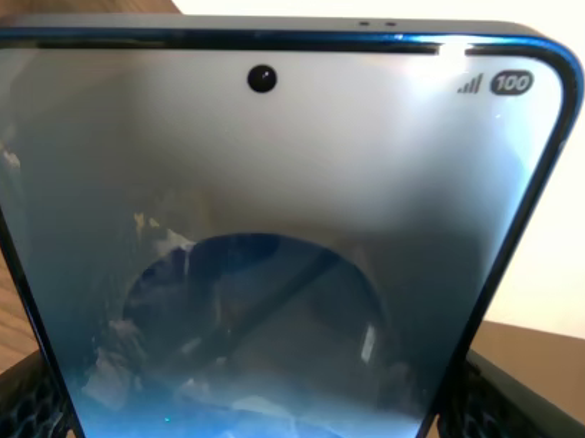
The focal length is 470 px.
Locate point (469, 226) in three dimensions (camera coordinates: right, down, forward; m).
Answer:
(0.025, 0.001, 0.069)

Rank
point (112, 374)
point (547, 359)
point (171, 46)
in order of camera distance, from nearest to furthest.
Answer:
point (171, 46), point (112, 374), point (547, 359)

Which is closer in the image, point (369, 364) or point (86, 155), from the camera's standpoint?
point (86, 155)

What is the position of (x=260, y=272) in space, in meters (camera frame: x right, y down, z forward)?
(-0.005, 0.008, 0.072)

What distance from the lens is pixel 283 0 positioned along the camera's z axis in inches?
14.88

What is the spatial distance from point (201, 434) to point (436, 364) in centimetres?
4.8

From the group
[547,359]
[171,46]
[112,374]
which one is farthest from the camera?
[547,359]

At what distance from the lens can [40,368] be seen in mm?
82

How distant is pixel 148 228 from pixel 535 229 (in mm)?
634

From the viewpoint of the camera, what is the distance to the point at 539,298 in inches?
32.55

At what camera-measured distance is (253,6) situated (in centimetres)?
39.2

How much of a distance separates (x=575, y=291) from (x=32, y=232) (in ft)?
2.72

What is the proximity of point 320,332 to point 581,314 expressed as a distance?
89.4cm

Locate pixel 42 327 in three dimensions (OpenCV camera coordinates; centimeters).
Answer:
(-4.3, 1.9, 7.6)

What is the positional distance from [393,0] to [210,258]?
1.119 ft

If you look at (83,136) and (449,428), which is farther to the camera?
(449,428)

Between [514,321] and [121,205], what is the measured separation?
103.8 cm

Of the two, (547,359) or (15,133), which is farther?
(547,359)

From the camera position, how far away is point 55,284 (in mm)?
71

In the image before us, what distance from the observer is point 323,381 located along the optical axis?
8.6cm

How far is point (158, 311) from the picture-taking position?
0.245 feet

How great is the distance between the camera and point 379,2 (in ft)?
1.17

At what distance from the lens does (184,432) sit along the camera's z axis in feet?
0.30
